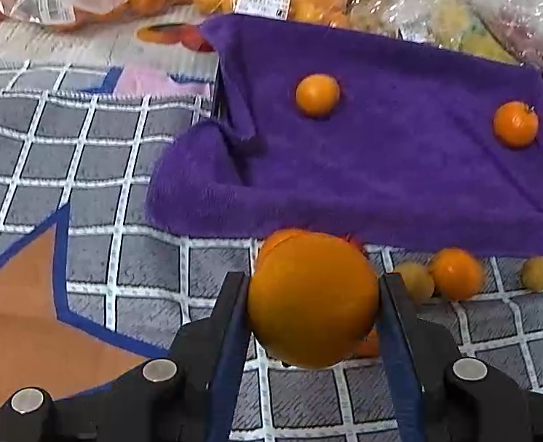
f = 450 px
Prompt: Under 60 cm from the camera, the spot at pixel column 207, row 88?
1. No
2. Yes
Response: 2

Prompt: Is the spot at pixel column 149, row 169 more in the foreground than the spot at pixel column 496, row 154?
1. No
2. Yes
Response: 2

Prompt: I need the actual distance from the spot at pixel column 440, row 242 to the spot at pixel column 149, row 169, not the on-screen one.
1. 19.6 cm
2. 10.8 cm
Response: 1

